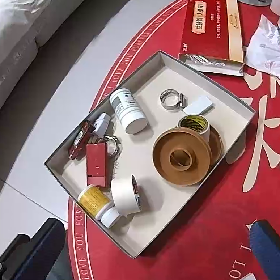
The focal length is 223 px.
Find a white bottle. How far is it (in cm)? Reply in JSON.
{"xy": [128, 111], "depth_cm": 32.4}
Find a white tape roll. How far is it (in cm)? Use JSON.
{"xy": [126, 195], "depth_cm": 27.4}
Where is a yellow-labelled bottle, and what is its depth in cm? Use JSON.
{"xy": [96, 204], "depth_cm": 28.9}
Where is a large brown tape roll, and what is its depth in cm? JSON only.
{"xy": [181, 158], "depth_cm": 29.9}
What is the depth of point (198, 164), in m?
0.293
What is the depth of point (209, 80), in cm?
34.3
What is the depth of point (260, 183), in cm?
31.5
